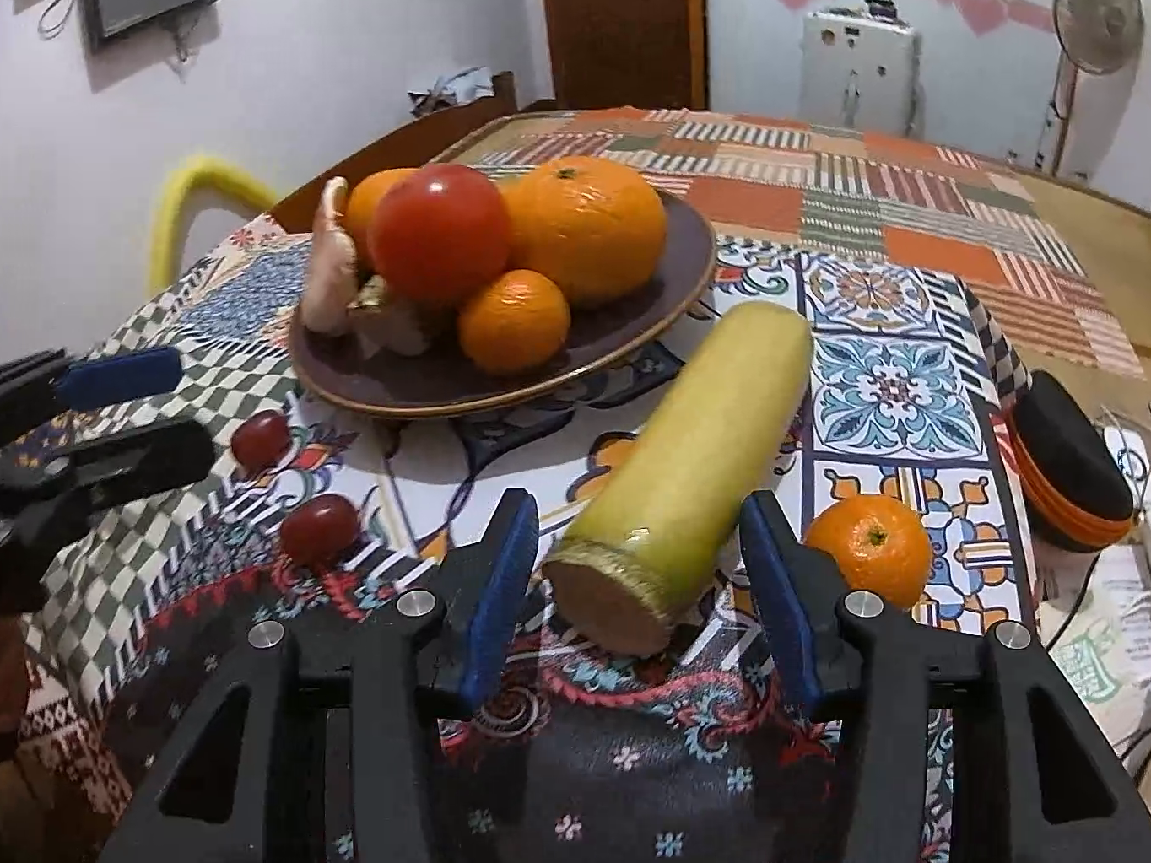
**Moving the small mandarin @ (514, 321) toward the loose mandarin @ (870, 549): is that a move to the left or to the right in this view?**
right

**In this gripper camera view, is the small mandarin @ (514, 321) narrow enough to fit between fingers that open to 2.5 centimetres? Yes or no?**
No.

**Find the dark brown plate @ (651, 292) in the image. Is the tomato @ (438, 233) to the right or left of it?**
left

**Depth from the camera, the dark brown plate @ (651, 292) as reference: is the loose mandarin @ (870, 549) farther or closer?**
closer

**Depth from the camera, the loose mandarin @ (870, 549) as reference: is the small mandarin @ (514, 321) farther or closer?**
farther

